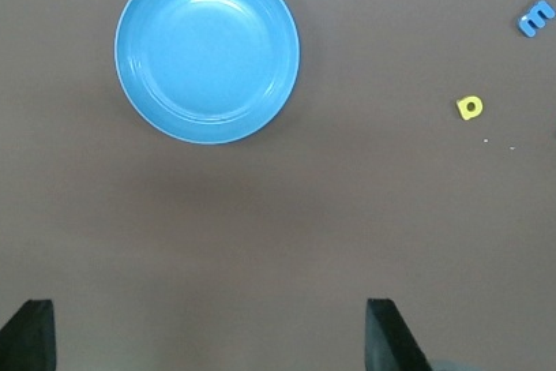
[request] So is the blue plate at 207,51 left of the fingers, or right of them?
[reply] Looks like left.
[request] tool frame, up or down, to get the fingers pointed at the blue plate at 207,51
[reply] Go up.
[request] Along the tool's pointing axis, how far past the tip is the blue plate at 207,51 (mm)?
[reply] 425 millimetres ahead.
